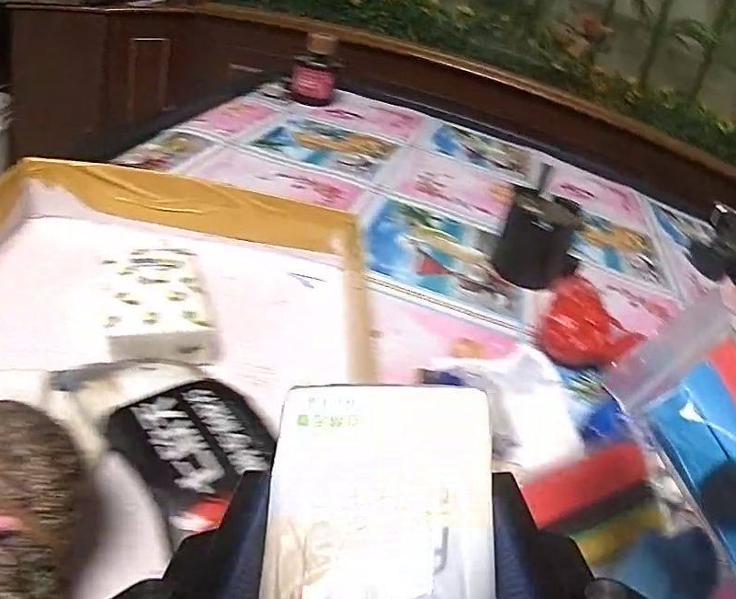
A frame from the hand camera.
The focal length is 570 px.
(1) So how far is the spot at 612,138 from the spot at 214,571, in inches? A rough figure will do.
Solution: approximately 55 inches
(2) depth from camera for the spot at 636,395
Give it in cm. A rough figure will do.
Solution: approximately 16 centimetres
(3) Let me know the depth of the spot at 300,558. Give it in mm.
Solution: approximately 100 millimetres
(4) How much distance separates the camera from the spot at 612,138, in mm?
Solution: approximately 1257 millimetres
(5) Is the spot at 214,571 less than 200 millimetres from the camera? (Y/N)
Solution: Y
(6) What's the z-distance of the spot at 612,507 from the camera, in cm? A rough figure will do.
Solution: approximately 22 centimetres
